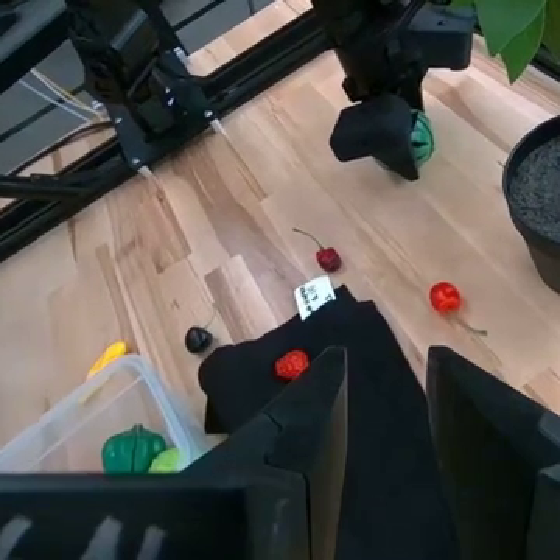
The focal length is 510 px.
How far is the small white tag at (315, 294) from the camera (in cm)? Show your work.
True size: about 3.7 cm
Endpoints: (297, 305), (332, 285)
Apparent size = sqrt((332 - 297)^2 + (305 - 285)^2) = 40 px
Depth = focal length * true size / apparent size = 510 * 3.7 / 40 = 47.2 cm
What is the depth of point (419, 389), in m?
0.379
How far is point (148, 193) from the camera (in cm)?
61.9
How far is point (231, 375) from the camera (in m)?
0.409
